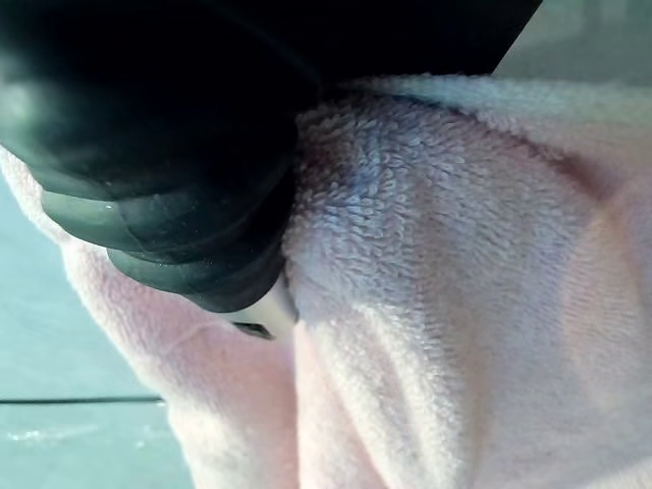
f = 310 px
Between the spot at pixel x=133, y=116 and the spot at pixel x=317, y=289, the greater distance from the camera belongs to the spot at pixel x=317, y=289.
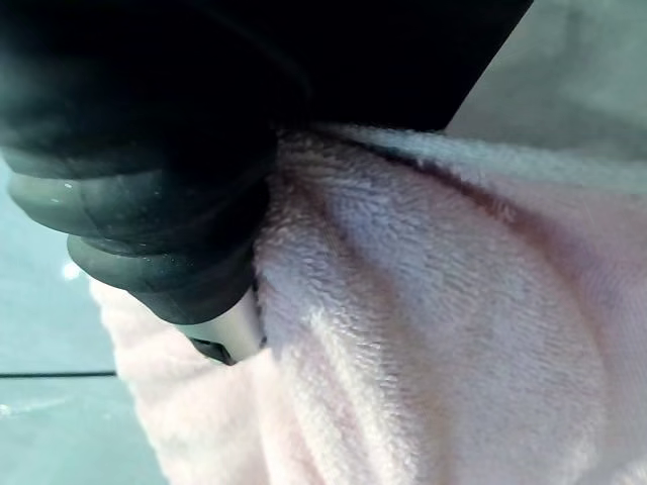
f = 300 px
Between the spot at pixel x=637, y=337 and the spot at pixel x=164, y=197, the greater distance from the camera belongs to the spot at pixel x=637, y=337.
